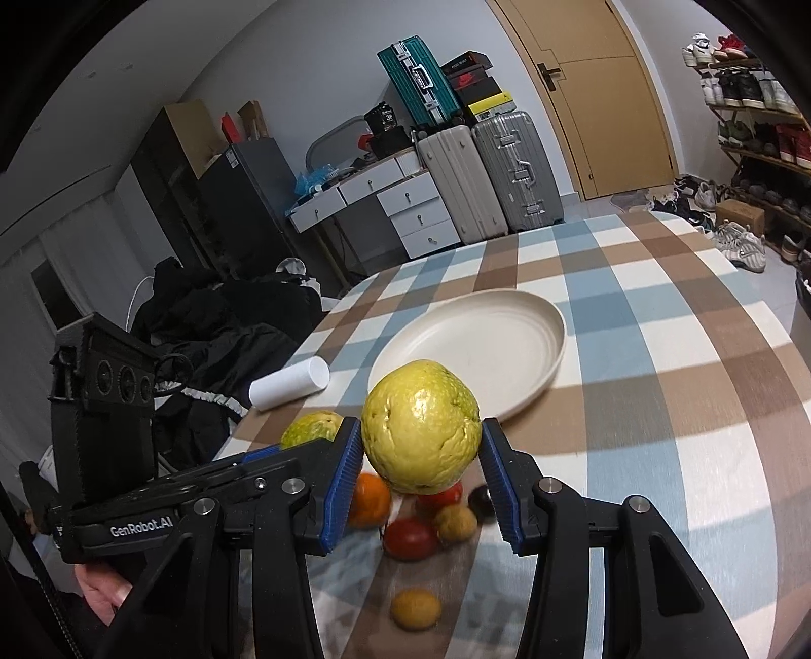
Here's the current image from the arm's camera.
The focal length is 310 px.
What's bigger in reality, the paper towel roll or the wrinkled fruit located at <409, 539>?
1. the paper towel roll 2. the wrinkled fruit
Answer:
1.
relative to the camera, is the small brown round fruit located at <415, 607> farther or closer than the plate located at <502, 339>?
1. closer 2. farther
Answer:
1.
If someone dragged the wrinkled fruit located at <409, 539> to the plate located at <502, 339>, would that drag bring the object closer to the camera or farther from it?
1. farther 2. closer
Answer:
1.
